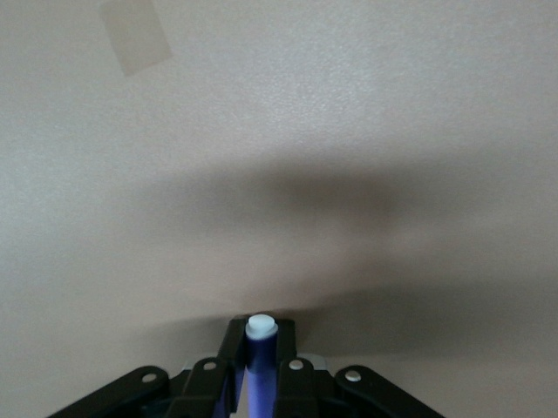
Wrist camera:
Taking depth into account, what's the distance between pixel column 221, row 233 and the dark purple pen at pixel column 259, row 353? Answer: ~2.1 inches
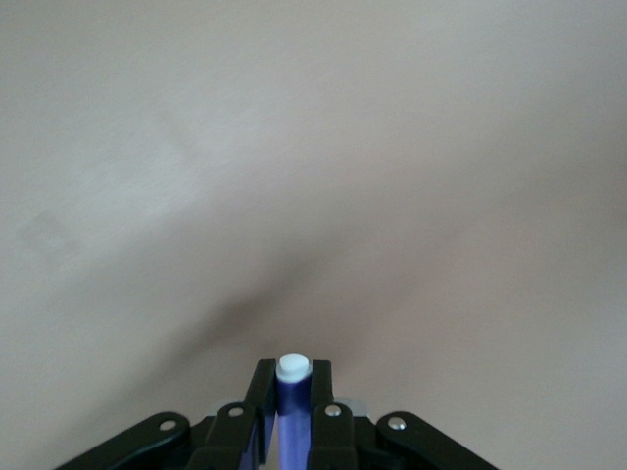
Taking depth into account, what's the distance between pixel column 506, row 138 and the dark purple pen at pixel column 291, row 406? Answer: ~10.2 inches
